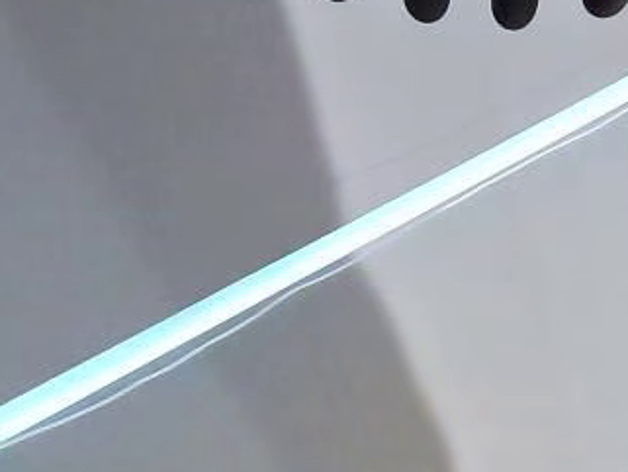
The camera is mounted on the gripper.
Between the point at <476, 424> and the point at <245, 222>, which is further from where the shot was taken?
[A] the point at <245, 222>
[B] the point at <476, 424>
[B] the point at <476, 424>

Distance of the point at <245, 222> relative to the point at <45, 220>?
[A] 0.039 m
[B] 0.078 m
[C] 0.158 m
[C] 0.158 m

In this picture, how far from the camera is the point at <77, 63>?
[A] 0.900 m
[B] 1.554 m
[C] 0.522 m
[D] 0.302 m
[C] 0.522 m

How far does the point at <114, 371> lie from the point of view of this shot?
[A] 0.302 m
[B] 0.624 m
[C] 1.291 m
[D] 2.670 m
[B] 0.624 m

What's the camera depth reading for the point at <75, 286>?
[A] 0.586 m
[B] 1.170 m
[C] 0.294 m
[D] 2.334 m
[A] 0.586 m

